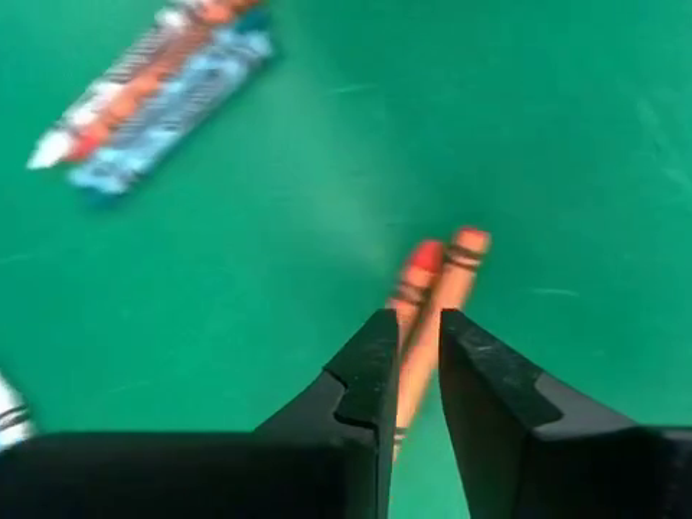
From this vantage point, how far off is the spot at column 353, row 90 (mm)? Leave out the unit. 156
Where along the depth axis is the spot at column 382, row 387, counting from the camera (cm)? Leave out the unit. 7.0
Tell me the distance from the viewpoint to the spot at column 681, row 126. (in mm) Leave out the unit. 131
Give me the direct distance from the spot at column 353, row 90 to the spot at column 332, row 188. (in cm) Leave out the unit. 3.3
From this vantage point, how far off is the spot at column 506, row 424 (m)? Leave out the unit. 0.065
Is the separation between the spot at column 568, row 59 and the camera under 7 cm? No
